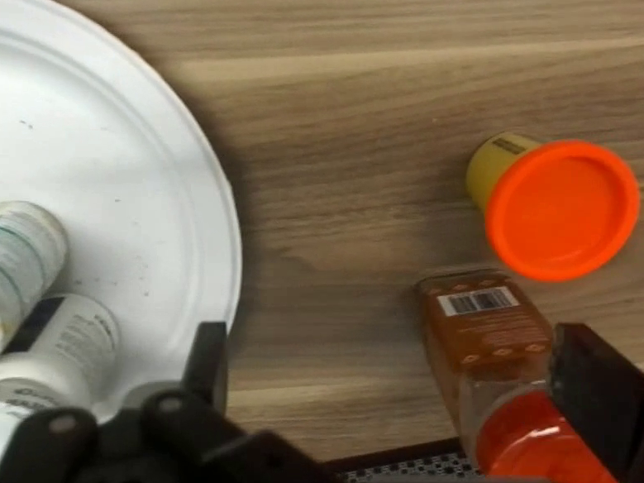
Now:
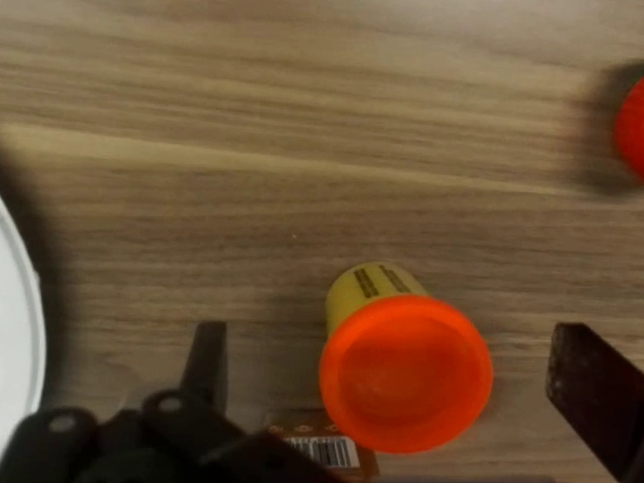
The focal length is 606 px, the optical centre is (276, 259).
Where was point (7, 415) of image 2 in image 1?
[213, 314]
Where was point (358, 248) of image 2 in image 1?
[492, 122]
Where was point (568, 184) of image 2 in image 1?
out of view
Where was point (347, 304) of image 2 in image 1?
[498, 164]
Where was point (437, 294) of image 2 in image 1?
hidden
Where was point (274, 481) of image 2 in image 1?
on the gripper
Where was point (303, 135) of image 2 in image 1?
[435, 27]
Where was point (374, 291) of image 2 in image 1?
[521, 149]
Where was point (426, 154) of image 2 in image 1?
[547, 25]
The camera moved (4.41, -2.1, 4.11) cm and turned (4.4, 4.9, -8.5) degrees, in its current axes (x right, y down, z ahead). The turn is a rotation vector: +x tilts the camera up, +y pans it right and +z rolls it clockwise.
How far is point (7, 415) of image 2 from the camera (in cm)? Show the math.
Same point in image 1: (213, 314)
Lens distortion: small
Without the rotation = (213, 314) rotated by (-4.4, -4.9, 8.5) degrees = (148, 348)
Parallax in x = 148 - 7 = 141 px
Pixels from centre = 148 - 276 = -128 px
Depth = (focal length · move right - pixels from centre · move ahead) / parallax = (606 · 4.41 - (-128) · 4.11) / 141 = (2672.46 - (-526.08)) / 141 = 3198.54 / 141 = 22.7 cm
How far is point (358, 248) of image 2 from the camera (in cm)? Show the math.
Same point in image 1: (492, 122)
Lens distortion: small
Without the rotation = (492, 122) rotated by (-4.4, -4.9, 8.5) degrees = (447, 201)
Parallax in x = 447 - 358 = 89 px
Pixels from centre = 447 - 276 = 171 px
Depth = (focal length · move right - pixels from centre · move ahead) / parallax = (606 · 4.41 - 171 · 4.11) / 89 = (2672.46 - 702.81) / 89 = 1969.65 / 89 = 22.1 cm
